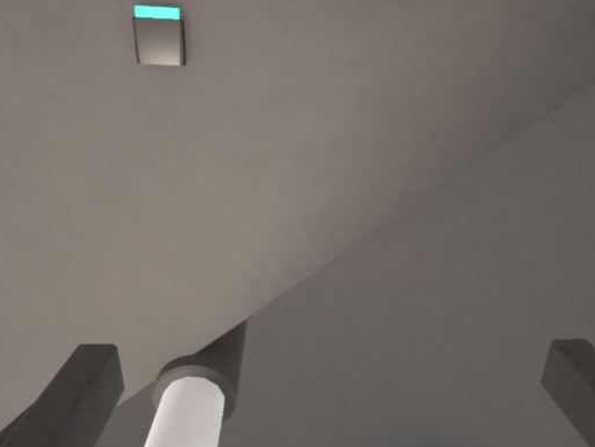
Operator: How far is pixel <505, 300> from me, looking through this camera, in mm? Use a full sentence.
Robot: From the viewpoint of this photo, pixel <505, 300> is 1557 mm away.
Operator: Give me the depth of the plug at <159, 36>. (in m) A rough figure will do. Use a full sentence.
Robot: The z-distance from the camera to the plug at <159, 36> is 0.34 m.
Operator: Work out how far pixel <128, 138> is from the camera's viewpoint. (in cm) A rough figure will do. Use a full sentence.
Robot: Pixel <128, 138> lies at roughly 38 cm from the camera.
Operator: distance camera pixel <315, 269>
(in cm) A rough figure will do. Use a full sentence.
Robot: From the viewpoint of this photo, pixel <315, 269> is 43 cm away.
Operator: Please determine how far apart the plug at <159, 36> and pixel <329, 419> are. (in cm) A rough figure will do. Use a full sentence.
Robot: The real-world distance between the plug at <159, 36> and pixel <329, 419> is approximately 171 cm.
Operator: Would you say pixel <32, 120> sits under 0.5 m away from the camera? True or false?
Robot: true
